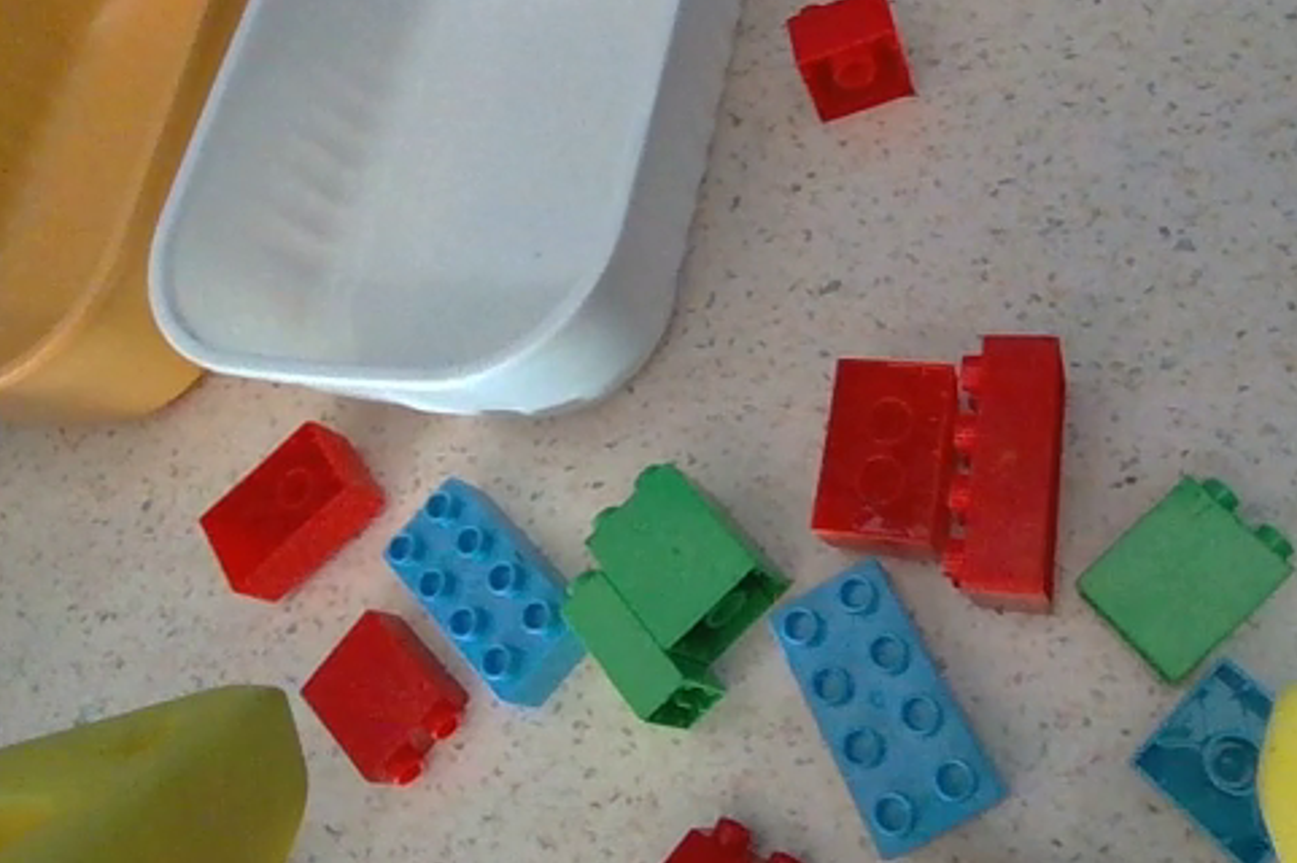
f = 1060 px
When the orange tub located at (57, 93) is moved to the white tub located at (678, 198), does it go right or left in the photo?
right
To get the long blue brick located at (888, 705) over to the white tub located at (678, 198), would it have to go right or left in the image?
left
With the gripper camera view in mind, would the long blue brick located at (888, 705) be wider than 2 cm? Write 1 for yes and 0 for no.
1
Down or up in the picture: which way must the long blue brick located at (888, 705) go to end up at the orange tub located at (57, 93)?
up
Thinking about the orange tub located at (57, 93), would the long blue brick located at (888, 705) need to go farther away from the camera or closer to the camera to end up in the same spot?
farther
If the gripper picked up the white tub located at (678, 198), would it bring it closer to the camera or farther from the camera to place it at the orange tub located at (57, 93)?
farther
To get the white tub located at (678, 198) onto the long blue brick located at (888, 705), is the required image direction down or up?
down
